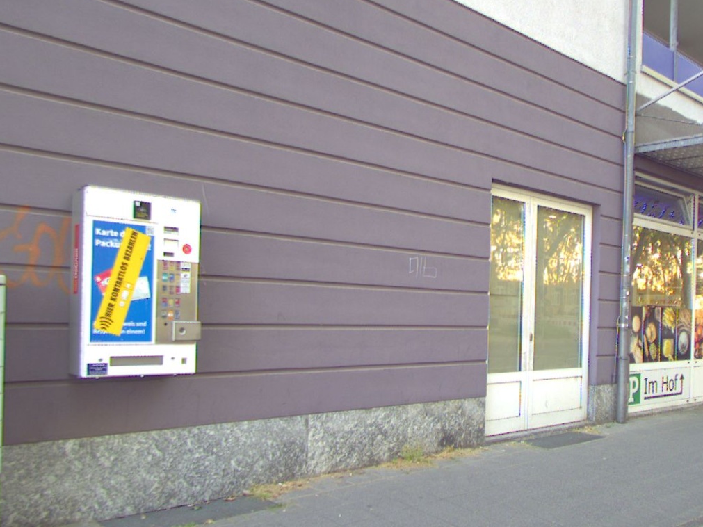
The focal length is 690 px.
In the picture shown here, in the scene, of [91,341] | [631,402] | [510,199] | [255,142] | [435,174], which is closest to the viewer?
[91,341]

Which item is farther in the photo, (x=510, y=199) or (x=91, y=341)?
(x=510, y=199)

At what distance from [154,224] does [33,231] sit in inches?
25.0

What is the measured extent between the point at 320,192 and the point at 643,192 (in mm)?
6304

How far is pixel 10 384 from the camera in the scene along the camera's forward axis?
3908mm

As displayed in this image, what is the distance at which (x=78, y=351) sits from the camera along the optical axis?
4.04m

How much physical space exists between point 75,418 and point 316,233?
2048mm

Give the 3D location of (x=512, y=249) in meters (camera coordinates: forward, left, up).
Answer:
(6.99, -1.66, 0.14)

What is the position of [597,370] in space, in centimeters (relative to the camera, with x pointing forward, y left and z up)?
(766, -283, -118)

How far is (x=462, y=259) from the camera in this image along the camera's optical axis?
6.22 metres

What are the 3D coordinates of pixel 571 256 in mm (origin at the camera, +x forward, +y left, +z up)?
(7613, -2482, 78)

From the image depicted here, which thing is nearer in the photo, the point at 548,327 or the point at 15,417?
the point at 15,417

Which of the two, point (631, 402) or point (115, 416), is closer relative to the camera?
point (115, 416)

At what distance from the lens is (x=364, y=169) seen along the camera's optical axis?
5.52m

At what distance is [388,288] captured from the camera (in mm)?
5648

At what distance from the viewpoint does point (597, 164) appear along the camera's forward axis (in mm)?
7657

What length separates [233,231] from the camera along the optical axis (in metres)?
4.80

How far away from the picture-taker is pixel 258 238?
193 inches

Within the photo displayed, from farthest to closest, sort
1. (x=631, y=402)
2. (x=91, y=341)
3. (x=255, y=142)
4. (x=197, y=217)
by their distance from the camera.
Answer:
(x=631, y=402), (x=255, y=142), (x=197, y=217), (x=91, y=341)

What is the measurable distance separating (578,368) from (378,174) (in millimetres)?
3553

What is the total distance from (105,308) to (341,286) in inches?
74.2

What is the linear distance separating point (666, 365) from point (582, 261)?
2.39 meters

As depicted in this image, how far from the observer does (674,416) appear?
817cm
